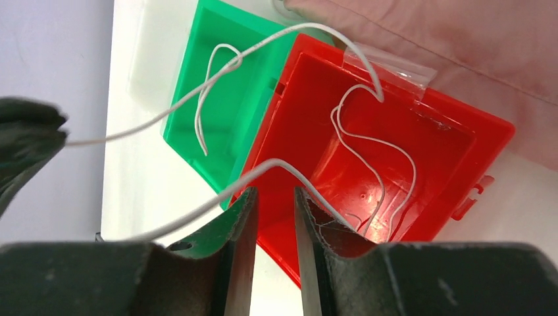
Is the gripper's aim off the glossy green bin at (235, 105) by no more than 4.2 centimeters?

no

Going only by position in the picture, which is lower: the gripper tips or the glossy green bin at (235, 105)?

the gripper tips

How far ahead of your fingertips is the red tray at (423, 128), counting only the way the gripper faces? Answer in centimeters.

5.6 centimeters

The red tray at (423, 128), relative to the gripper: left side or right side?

right

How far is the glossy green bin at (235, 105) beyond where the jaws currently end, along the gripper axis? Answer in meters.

0.164 meters

